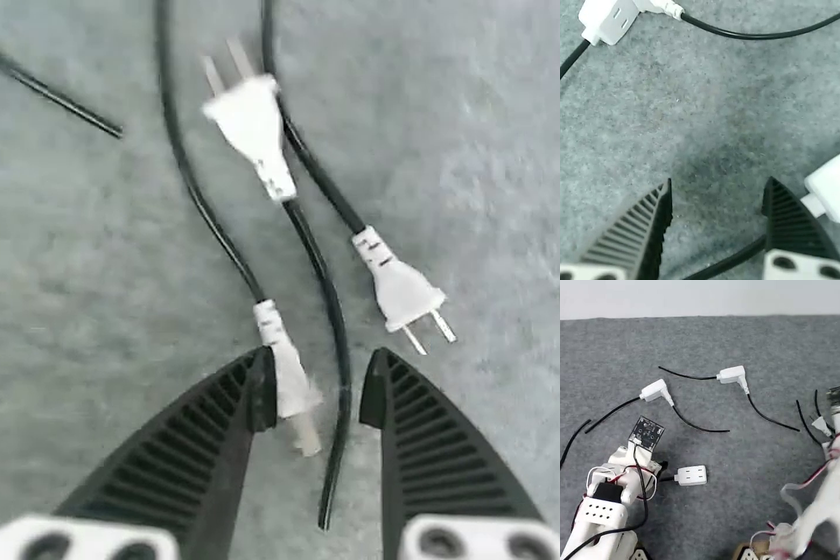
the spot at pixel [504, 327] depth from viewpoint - 22.2 cm
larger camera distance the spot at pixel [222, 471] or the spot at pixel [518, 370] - the spot at pixel [518, 370]
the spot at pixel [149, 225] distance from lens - 18.1 cm
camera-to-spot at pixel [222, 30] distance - 18.9 cm
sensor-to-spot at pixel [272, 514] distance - 19.3 cm
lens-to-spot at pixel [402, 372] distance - 12.3 cm
